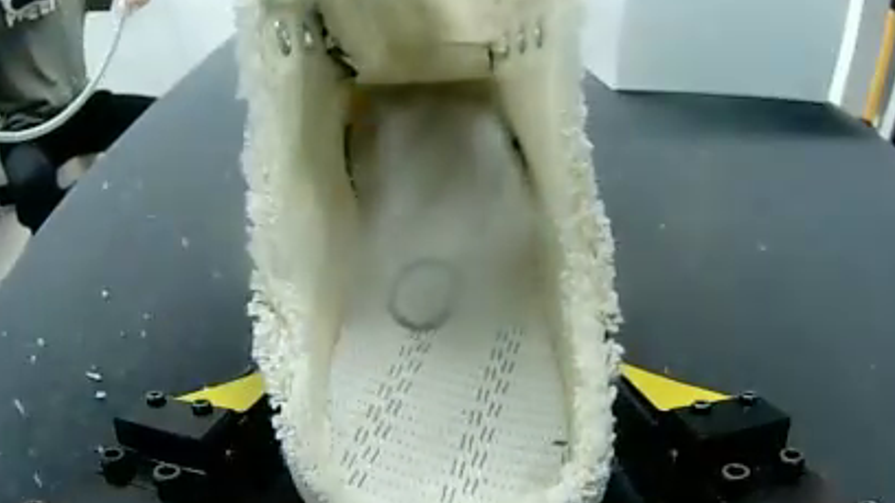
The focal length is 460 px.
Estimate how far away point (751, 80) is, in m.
0.350
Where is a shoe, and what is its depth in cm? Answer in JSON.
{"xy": [437, 308], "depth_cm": 10.7}
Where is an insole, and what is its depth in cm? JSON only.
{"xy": [446, 400], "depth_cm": 8.9}
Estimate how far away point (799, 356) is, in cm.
12.8
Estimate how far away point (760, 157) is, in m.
0.257
